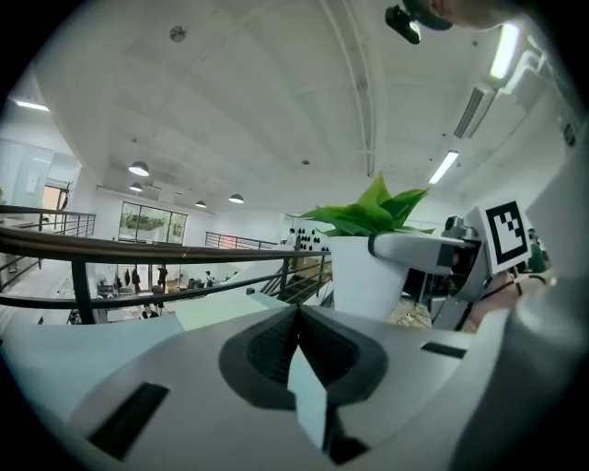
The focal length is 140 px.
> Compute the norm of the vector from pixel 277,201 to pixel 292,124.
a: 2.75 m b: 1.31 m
a: 2.75 m
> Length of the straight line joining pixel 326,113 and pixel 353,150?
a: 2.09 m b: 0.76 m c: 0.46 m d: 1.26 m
d: 1.26 m
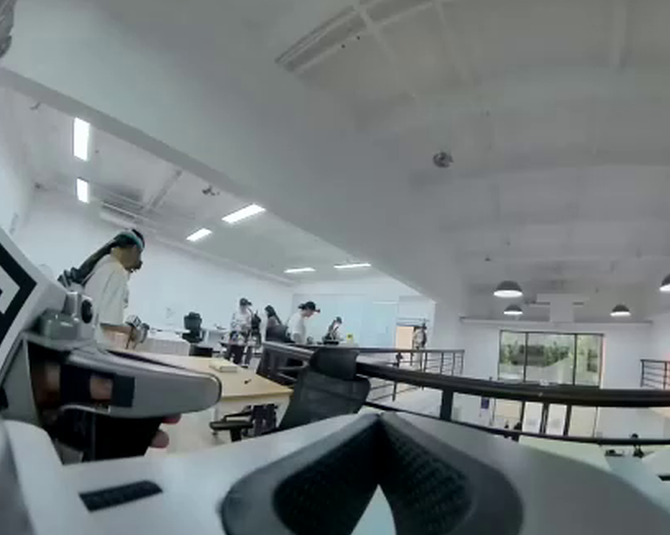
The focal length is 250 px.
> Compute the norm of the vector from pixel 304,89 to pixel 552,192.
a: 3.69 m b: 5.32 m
a: 3.69 m
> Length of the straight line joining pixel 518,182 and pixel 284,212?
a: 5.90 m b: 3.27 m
b: 3.27 m
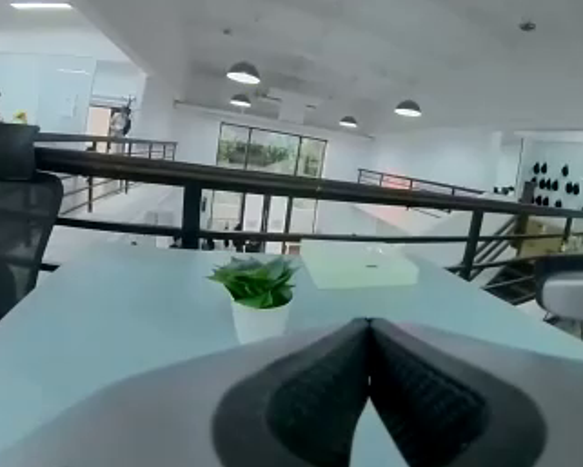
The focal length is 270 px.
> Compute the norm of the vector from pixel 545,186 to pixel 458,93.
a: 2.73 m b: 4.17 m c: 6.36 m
a: 2.73 m
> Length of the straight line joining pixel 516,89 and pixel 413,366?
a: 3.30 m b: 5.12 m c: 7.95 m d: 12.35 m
b: 5.12 m
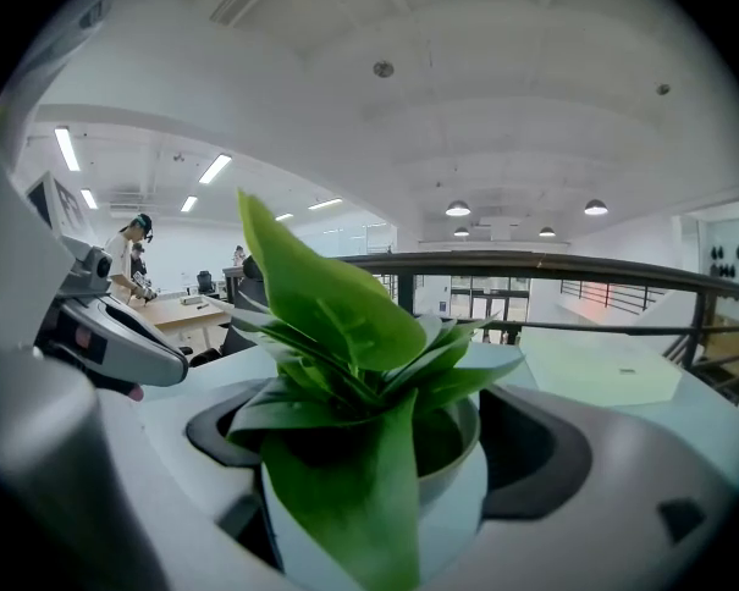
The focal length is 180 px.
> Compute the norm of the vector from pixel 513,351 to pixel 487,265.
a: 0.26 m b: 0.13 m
a: 0.26 m
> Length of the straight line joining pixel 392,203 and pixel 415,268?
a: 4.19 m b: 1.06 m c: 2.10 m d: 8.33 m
a: 4.19 m
